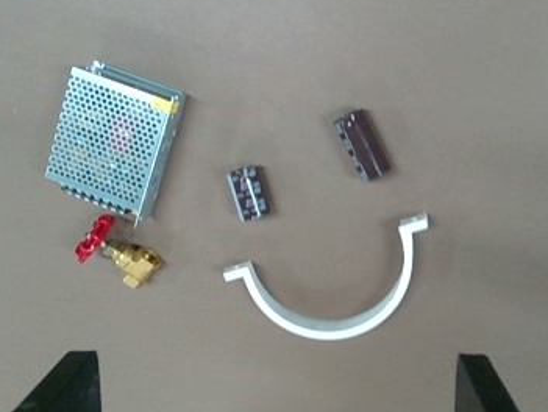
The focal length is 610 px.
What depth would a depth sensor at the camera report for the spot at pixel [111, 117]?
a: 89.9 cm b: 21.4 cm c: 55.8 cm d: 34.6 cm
c: 55.8 cm
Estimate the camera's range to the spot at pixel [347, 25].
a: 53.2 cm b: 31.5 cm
a: 53.2 cm
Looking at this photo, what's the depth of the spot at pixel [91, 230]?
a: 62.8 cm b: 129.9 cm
a: 62.8 cm
